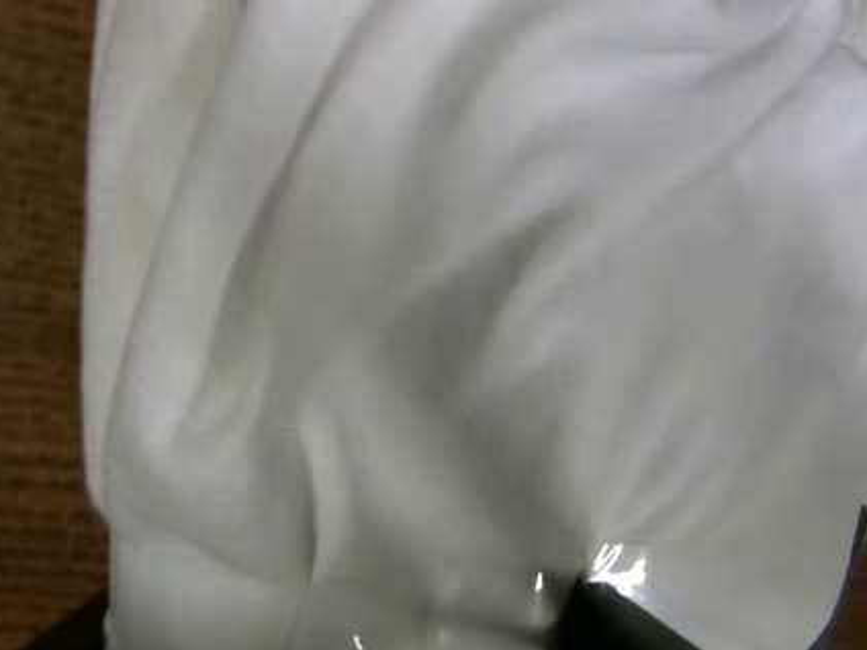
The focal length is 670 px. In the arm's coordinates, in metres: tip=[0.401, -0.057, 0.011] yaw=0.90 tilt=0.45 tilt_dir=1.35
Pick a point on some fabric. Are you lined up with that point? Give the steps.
Fabric: pixel (553, 264)
Where the gripper would land: (359, 592)
Gap right in the picture ≈ 0.037 m
Gap up in the picture ≈ 0.046 m
Picture right, in the arm's axes = (cos(yaw), sin(yaw)) = (cos(0.90), sin(0.90)) = (0.622, 0.783)
Picture up, in the arm's axes = (-sin(yaw), cos(yaw)) = (-0.783, 0.622)
Move = gap right × picture right + gap up × picture up = 0.037 × (0.622, 0.783) + 0.046 × (-0.783, 0.622) = (-0.013, 0.058) m
Goal = tip + move = (0.401, -0.057) + (-0.013, 0.058) = (0.388, 0.001) m
Length of the move = √((-0.013)² + 0.058²) = 0.059 m
Lined up (within 0.02 m)? 0.059 ≥ 0.02, so no
